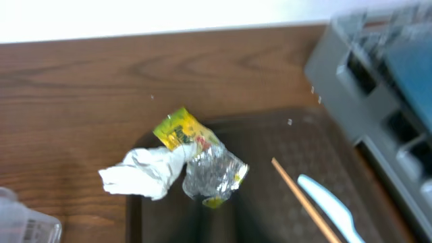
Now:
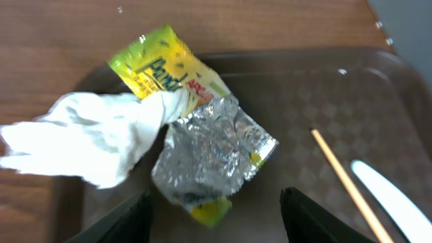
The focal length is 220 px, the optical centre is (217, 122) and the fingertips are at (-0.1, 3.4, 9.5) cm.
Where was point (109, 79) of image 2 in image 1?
[151, 138]
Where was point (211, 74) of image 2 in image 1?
[209, 132]
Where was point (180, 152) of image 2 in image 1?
[195, 177]
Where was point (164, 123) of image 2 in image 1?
[185, 162]
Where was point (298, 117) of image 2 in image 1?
[263, 153]
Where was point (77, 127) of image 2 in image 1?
[138, 167]
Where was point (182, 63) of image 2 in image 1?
[192, 127]
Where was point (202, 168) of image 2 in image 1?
[207, 184]
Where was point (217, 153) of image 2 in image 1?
[215, 177]
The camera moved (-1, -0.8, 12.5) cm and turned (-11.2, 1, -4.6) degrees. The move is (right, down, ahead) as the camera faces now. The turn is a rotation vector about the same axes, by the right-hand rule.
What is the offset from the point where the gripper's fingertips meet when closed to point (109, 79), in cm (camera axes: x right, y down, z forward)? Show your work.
In image 1: (151, 138)
Lens distortion: small
Corrected for the turn = (151, 138) rotated by (11.2, -1, 4.6) degrees = (147, 89)
Disparity in x = 147 - 109 = 38 px
Pixels from centre = 147 - 217 = -70 px
Depth = (focal length × move right - pixels from centre × move ahead) / disparity = (220 × (-1) - (-70) × 12.5) / 38 = (-220 - (-875)) / 38 = 655 / 38 = 17.2 cm
Right of the camera = (x - centre x) × depth / focal length = (109 - 217) × 17.2 / 220 = -8.4 cm
Down from the camera = (y - centre y) × depth / focal length = (79 - 122) × 17.2 / 220 = -3.4 cm
Offset = (right, down, depth) - fingertips = (-8.4, -3.4, 17.2) - (-0.1, 3.4, 9.5) = (-8.3, -6.8, 7.7) cm
Between the fingers? no
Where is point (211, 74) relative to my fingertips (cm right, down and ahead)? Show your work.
In image 1: (209, 132)
Lens distortion: small, but the parallax is too slight for a reliable depth
Depth ≈ 16.2 cm
Right of the camera = (x - centre x) × depth / focal length = (211 - 217) × 16.2 / 220 = -0.4 cm
Down from the camera = (y - centre y) × depth / focal length = (74 - 122) × 16.2 / 220 = -3.5 cm
Offset = (right, down, depth) - fingertips = (-0.4, -3.5, 16.2) - (-0.1, 3.4, 9.5) = (-0.3, -6.9, 6.7) cm
Between the fingers? no
